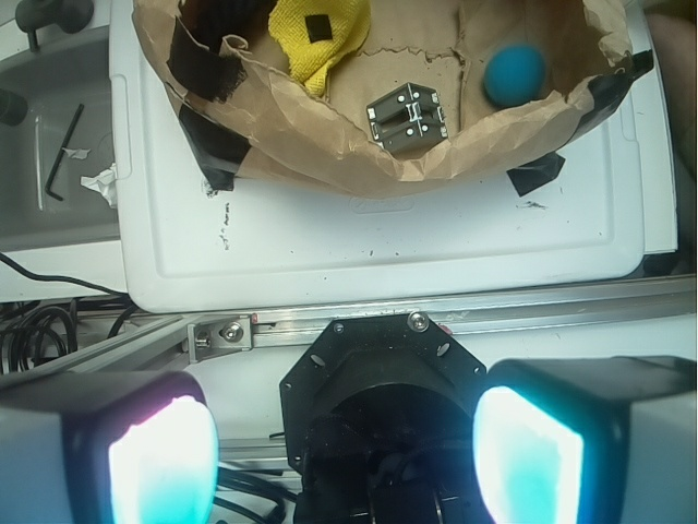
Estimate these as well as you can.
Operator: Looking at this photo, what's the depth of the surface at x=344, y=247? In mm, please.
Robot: 286
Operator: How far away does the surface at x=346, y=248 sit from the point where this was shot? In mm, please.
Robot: 286
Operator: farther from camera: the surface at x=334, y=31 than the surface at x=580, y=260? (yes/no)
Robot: No.
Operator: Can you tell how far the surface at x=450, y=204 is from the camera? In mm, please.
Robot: 286
